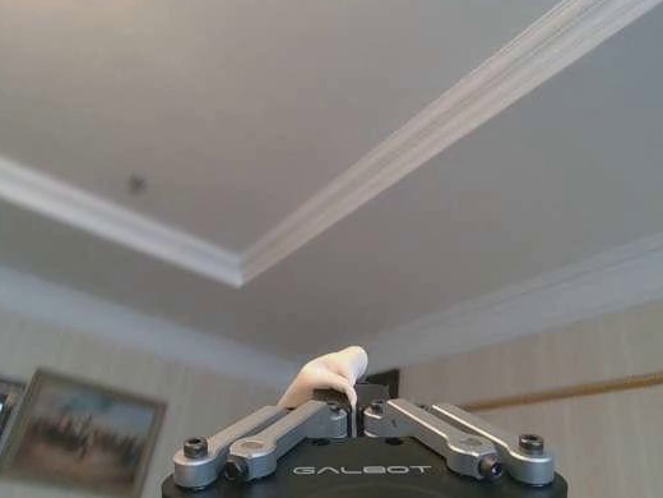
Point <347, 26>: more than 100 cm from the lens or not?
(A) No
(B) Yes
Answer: (B) Yes
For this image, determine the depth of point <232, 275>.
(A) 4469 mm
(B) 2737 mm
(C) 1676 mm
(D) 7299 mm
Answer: (B) 2737 mm
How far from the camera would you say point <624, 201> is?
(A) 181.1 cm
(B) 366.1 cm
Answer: (A) 181.1 cm
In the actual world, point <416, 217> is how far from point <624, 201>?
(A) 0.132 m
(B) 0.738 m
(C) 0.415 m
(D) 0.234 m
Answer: (B) 0.738 m
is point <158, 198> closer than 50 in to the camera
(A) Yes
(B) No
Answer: (B) No
